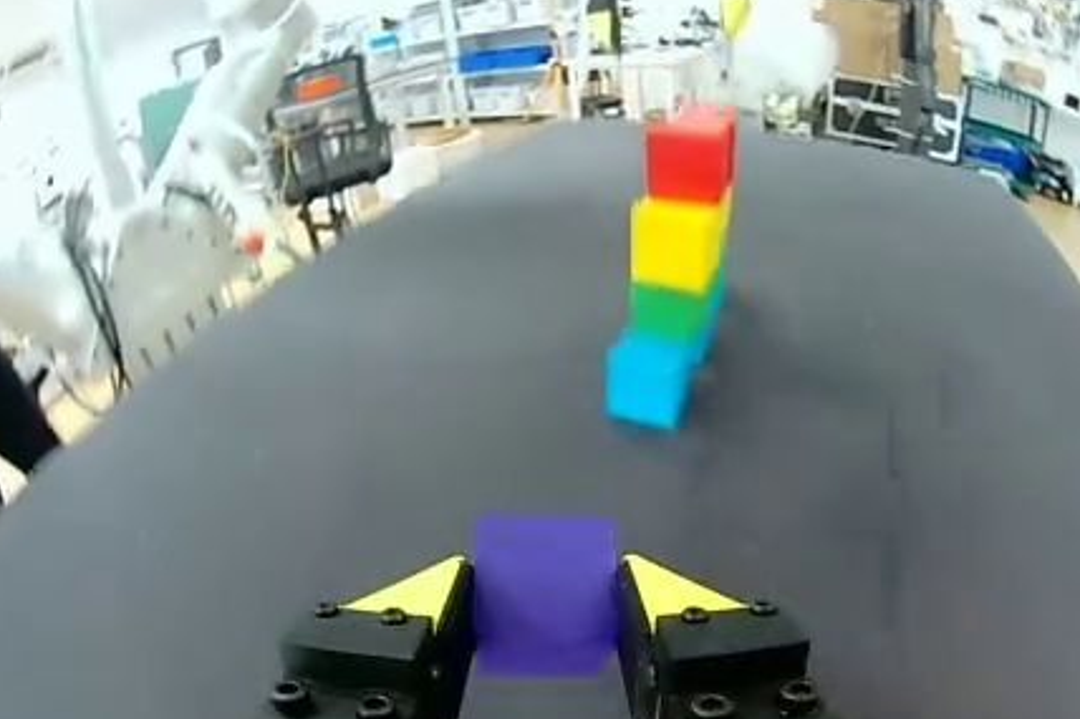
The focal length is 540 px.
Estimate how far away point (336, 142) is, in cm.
179.5
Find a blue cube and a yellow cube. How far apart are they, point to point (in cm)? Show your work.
Blue cube: pixel (652, 369), depth ≈ 21.8 cm
Yellow cube: pixel (680, 238), depth ≈ 20.1 cm
Difference in the image plane ≈ 5.2 cm
Depth difference = 21.8 - 20.1 = 1.7 cm
Total distance = √(difference in the image plane² + depth difference²) = √(5.2² + 1.7²) = 5.5 cm
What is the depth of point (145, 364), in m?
0.498
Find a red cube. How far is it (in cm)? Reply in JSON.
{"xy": [690, 147], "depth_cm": 18.6}
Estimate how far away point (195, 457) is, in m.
0.243
